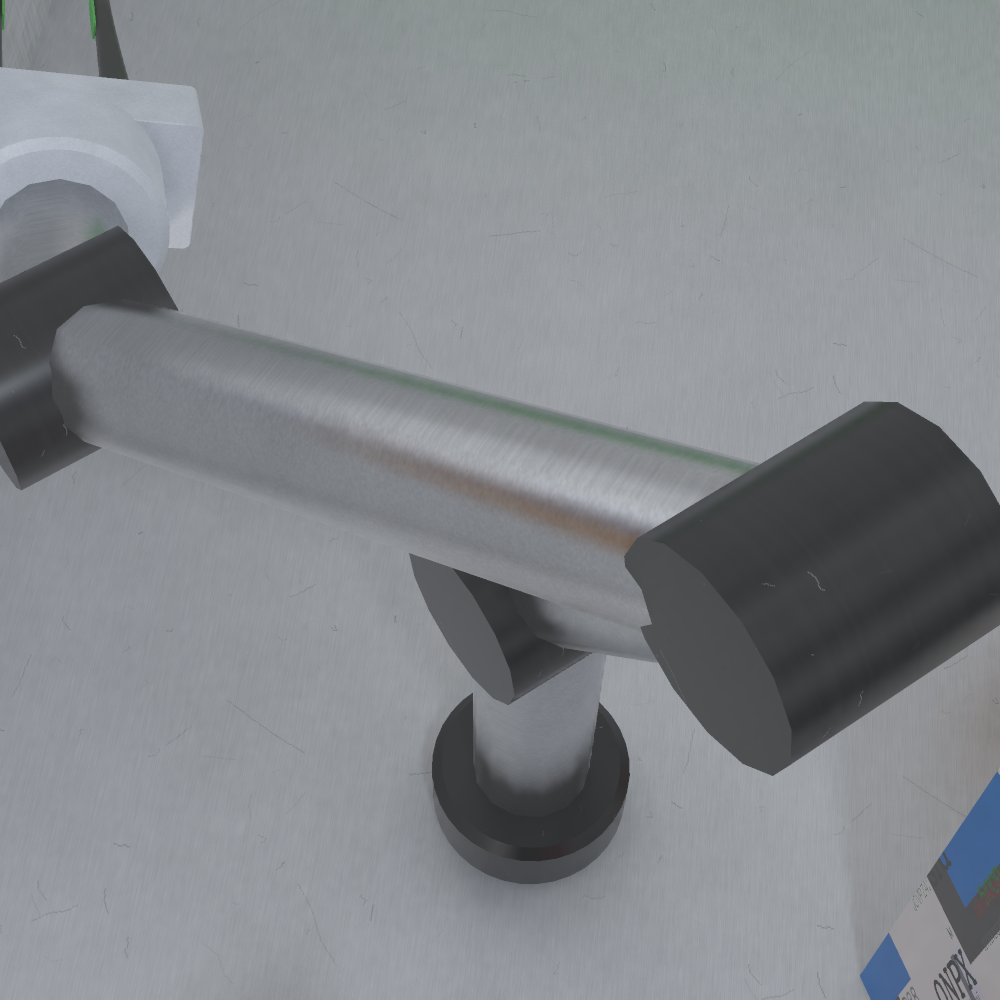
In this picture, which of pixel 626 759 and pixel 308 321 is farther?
pixel 308 321

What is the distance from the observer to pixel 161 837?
71.6cm

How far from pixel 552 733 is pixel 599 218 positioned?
34.0 centimetres

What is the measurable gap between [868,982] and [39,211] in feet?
1.349

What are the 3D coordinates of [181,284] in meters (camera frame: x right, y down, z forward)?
(-0.151, -0.102, 0.854)

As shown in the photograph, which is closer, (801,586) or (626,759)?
(801,586)

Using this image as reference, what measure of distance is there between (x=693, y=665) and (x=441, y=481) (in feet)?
0.259

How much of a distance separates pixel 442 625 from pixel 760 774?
0.214m

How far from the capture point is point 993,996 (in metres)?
0.564

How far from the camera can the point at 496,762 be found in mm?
651

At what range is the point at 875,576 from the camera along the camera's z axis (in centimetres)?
36.8

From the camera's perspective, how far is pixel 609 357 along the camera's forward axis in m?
0.836

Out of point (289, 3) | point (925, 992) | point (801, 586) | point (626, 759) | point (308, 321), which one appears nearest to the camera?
point (801, 586)

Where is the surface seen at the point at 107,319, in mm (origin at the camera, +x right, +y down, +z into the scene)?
(-113, -52, 518)

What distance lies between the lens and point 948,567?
14.69 inches

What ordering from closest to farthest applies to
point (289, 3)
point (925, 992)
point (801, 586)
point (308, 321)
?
point (801, 586) < point (925, 992) < point (308, 321) < point (289, 3)

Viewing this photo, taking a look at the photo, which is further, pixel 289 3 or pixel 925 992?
pixel 289 3

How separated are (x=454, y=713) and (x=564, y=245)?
26.5 centimetres

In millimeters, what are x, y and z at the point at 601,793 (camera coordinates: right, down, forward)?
(39, 112, 691)

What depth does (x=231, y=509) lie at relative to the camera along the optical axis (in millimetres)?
792

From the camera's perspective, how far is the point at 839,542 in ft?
1.210

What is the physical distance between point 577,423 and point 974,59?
23.30 inches

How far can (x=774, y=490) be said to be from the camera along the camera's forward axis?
0.379m
